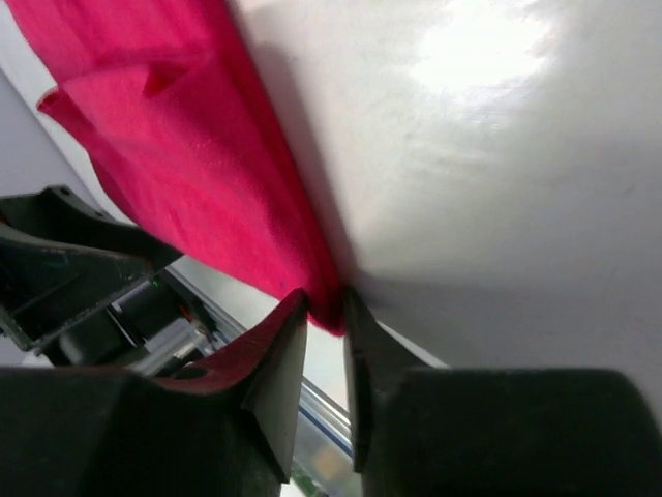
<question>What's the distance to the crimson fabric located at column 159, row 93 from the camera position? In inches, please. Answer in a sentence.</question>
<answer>The range from the camera to the crimson fabric is 4 inches.</answer>
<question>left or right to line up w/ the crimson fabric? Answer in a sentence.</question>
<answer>To line up with the crimson fabric, the gripper must shift left.</answer>
